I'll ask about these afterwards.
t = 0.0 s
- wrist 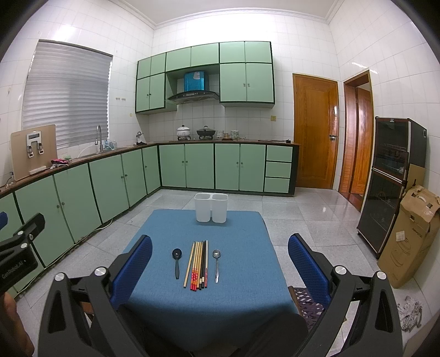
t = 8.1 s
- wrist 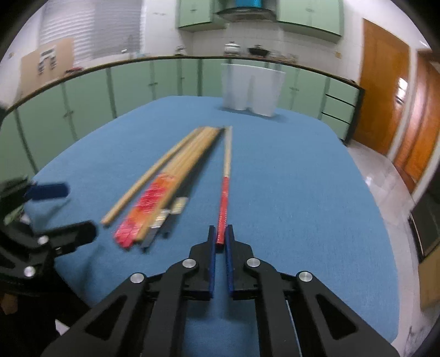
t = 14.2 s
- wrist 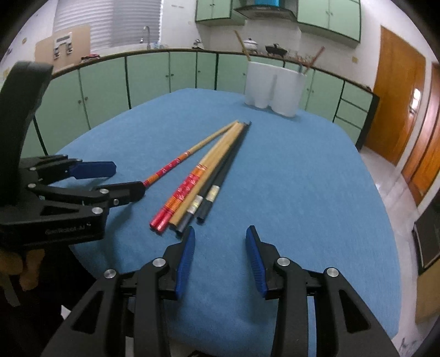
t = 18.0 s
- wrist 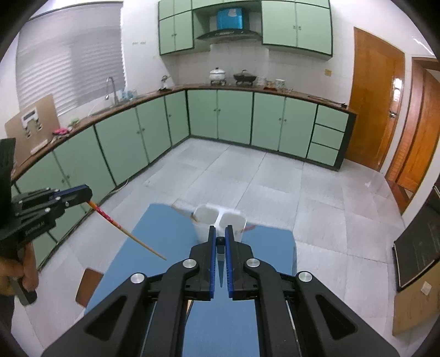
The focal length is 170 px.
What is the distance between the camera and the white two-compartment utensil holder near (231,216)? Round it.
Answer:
0.5m.
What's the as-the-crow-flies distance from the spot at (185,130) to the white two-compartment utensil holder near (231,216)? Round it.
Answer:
2.1m.
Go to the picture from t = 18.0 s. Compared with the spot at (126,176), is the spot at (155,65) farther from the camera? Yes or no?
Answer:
Yes.
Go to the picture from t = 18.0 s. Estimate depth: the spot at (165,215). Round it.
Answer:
0.6m.
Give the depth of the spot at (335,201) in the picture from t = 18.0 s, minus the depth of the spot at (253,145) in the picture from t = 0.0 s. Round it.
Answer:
-0.9m.
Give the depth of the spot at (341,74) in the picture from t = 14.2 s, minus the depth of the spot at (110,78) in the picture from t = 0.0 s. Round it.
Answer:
-0.3m.
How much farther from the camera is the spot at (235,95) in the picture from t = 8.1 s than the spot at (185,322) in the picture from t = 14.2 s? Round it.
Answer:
0.3m.
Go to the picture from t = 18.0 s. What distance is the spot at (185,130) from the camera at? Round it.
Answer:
2.3m.
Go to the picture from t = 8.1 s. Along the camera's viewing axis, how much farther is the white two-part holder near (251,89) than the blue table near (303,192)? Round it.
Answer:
0.2m.
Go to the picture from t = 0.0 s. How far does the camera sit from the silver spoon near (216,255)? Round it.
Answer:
0.6m.
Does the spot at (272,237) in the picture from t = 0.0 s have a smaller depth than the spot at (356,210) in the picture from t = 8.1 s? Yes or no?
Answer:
No.
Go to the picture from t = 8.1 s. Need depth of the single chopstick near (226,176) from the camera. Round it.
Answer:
0.2m.
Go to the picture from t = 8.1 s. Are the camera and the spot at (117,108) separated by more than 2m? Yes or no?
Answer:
No.
